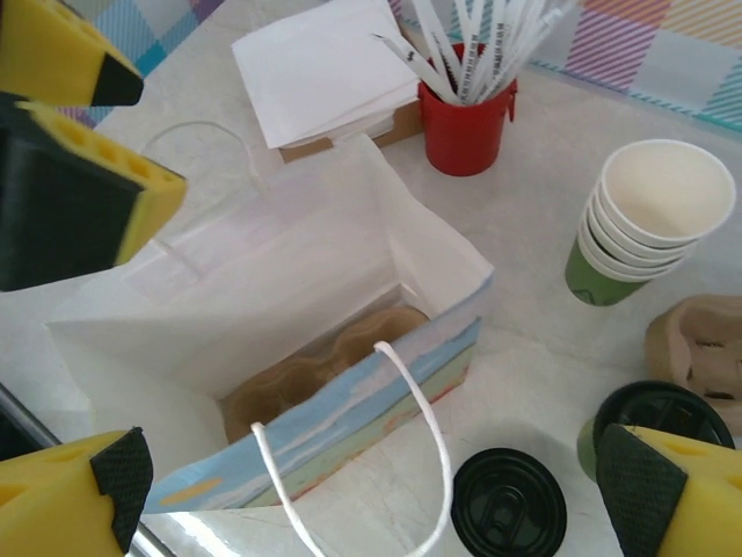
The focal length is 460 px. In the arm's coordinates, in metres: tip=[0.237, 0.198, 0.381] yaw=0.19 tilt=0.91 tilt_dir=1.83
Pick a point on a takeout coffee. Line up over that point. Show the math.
Takeout coffee: pixel (645, 409)
Going straight down, the gripper lands at: (411, 489)
Offset right in the image ≈ 0.168 m
Offset up in the image ≈ 0.046 m
Image right, in the arm's axes = (cos(yaw), sin(yaw)) = (cos(0.19), sin(0.19)) = (0.982, 0.189)
Image up, in the arm's axes = (-sin(yaw), cos(yaw)) = (-0.189, 0.982)
Move = offset right · image right + offset up · image up = 0.168 · (0.982, 0.189) + 0.046 · (-0.189, 0.982) = (0.156, 0.077) m
Goal = tip + move = (0.237, 0.198) + (0.156, 0.077) = (0.393, 0.275) m
Length of the move = √(0.156² + 0.077²) = 0.174 m
Already lined up (within 0.02 m)? 0.174 ≥ 0.02, so no
